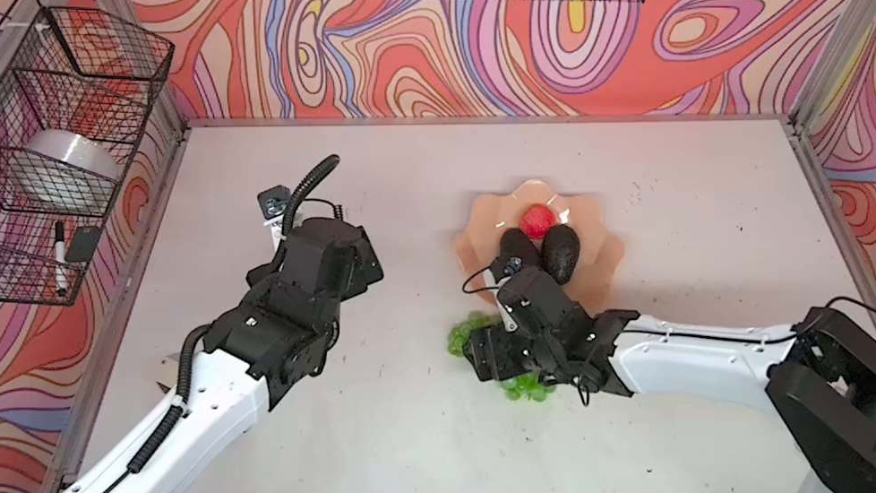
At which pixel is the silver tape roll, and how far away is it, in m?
(69, 167), 0.711 m
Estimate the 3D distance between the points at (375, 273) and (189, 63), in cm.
65.2
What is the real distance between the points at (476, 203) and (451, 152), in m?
0.240
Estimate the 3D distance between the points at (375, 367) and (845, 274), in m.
0.747
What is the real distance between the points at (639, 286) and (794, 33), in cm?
54.1
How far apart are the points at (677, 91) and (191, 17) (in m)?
0.883
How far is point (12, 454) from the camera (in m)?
0.816
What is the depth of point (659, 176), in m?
1.159
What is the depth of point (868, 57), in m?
1.092
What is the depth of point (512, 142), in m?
1.261
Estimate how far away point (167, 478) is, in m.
0.459
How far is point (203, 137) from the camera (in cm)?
124.7
